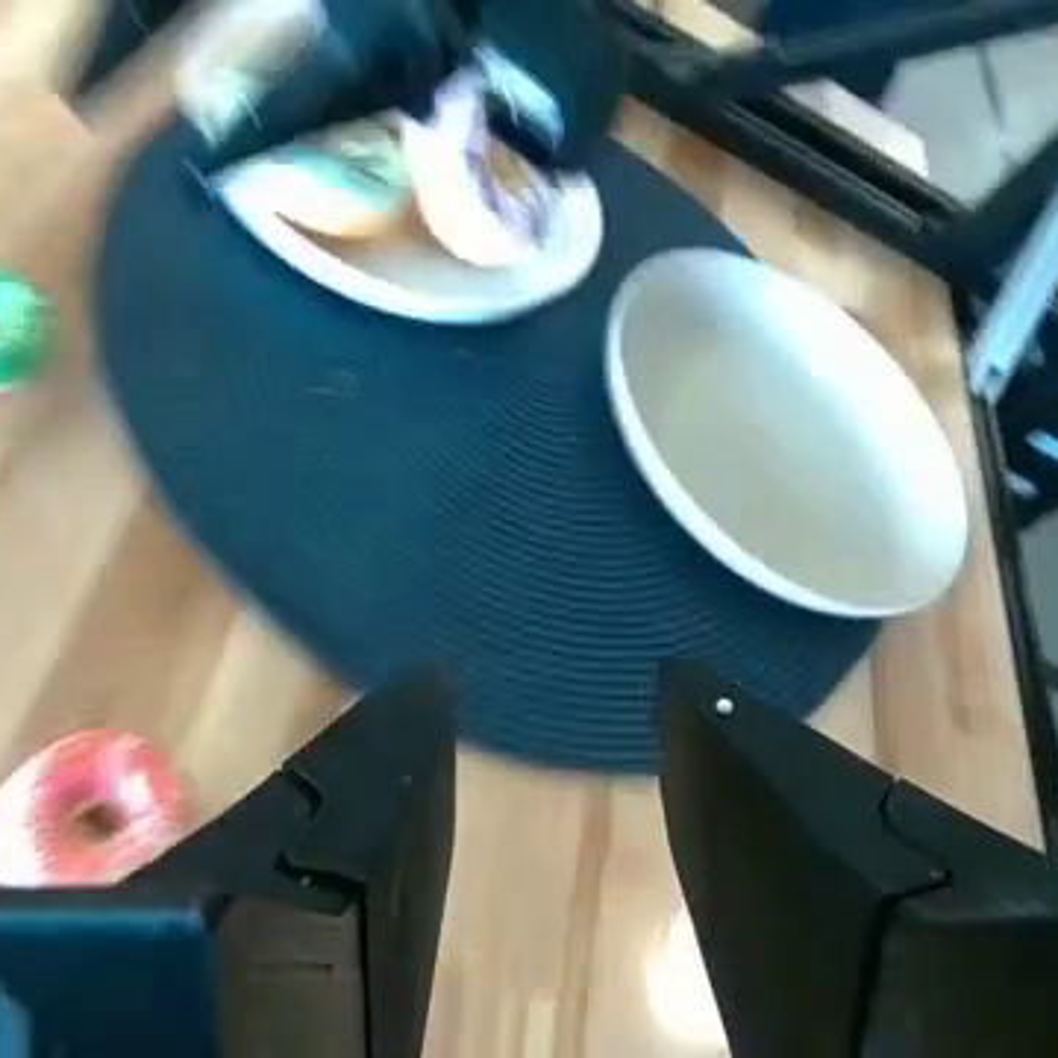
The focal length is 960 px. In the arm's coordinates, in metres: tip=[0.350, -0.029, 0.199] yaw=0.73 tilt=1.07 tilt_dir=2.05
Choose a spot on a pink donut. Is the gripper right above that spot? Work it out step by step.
Pink donut: pixel (83, 809)
Going straight down, the gripper lands at: (214, 1028)
Gap right in the image ~ -0.046 m
Gap up in the image ~ 0.044 m
Image right, in the arm's axes = (cos(yaw), sin(yaw)) = (cos(0.73), sin(0.73)) = (0.745, 0.667)
Image up, in the arm's axes = (-sin(yaw), cos(yaw)) = (-0.667, 0.745)
Move = gap right * image right + gap up * image up = -0.046 * (0.745, 0.667) + 0.044 * (-0.667, 0.745) = (-0.064, 0.002) m
New position = tip + move = (0.350, -0.029) + (-0.064, 0.002) = (0.286, -0.027) m
Distance to move = sqrt((-0.064)**2 + 0.002**2) = 0.064 m
Lined up (within 0.02 m)? 0.064 >= 0.02, so no
